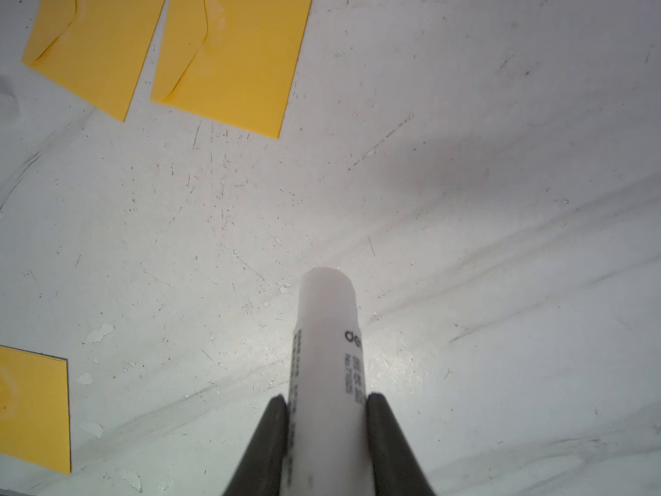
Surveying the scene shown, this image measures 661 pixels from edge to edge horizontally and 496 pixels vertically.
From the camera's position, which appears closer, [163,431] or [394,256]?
[394,256]

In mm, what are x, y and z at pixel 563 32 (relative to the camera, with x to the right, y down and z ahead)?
(139, -120, 177)

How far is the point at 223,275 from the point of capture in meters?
0.233

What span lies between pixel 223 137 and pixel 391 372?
0.680ft

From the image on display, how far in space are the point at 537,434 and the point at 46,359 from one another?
420 mm

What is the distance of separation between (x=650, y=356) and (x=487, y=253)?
11.3cm

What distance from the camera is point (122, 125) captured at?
0.235 meters

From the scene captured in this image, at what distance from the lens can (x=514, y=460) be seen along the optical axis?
0.686ft

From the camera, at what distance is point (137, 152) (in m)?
0.235

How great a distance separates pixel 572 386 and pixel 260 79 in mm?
290

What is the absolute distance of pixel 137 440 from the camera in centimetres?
26.6

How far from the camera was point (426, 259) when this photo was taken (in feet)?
0.673

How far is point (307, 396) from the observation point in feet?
0.273

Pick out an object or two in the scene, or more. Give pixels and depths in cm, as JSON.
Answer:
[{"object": "white glue stick", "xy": [327, 333], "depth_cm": 9.4}]

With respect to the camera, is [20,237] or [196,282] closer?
[196,282]

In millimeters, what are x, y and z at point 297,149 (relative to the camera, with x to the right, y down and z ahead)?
(-25, -67, 212)

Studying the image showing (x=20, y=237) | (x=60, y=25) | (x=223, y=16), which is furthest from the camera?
(x=20, y=237)

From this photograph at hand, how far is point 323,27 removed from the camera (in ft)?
0.657
